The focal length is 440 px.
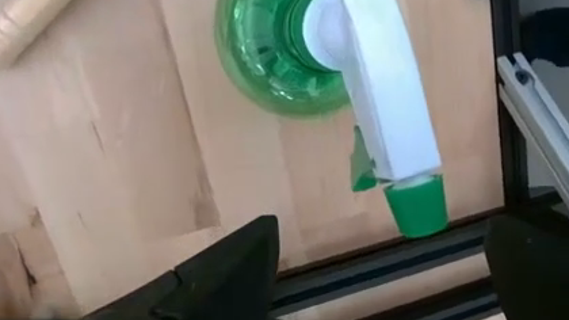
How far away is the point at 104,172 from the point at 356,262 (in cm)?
16.0

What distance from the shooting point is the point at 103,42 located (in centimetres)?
24.5

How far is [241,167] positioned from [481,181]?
6.61 inches

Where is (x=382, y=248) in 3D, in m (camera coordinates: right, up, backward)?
(0.067, -0.060, -0.291)

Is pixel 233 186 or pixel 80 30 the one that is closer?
pixel 80 30

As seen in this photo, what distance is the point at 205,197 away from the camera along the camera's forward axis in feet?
0.89

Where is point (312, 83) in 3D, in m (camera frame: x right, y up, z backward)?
(0.013, 0.035, -0.199)

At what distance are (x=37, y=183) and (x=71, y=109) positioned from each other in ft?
0.15

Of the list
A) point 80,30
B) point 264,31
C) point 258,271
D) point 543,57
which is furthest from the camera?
point 543,57

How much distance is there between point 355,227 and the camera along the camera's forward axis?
29.1 cm

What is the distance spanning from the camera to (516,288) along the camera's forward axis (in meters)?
0.09

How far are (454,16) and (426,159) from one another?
7.89 inches

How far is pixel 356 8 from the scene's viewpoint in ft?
0.35

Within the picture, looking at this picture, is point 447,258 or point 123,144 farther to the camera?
point 447,258

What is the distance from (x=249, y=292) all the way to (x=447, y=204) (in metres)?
0.24

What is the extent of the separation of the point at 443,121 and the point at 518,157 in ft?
0.21

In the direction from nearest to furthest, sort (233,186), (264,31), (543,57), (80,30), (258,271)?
(258,271) < (264,31) < (80,30) < (233,186) < (543,57)

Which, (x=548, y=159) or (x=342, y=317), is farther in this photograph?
(x=342, y=317)

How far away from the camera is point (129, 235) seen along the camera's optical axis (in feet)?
0.89

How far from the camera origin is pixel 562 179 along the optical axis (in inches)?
9.52

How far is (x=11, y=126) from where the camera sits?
0.25 m

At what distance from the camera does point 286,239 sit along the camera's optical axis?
0.940ft

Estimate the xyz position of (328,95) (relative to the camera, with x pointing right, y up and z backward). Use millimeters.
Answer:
(21, 30, -204)
